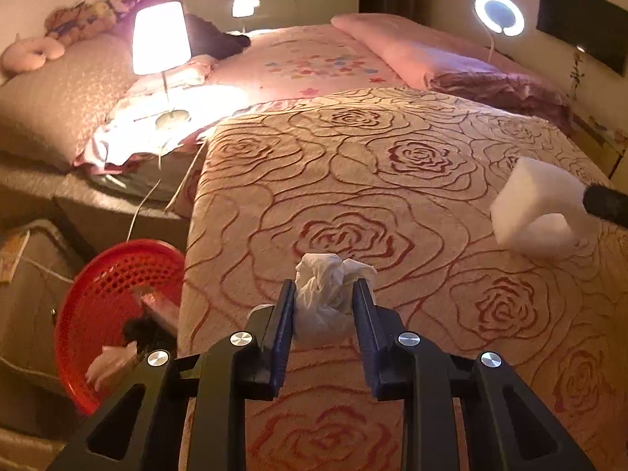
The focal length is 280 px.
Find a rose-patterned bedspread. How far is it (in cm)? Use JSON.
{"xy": [389, 180], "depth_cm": 23.3}
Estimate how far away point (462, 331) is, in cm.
14.2
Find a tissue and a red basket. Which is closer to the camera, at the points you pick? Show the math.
Tissue: pixel (325, 279), depth ≈ 11.3 cm
Red basket: pixel (98, 303), depth ≈ 24.8 cm
Comparison: 11.3 < 24.8
Closer to the camera: tissue
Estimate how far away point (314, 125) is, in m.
0.300
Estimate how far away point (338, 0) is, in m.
2.602
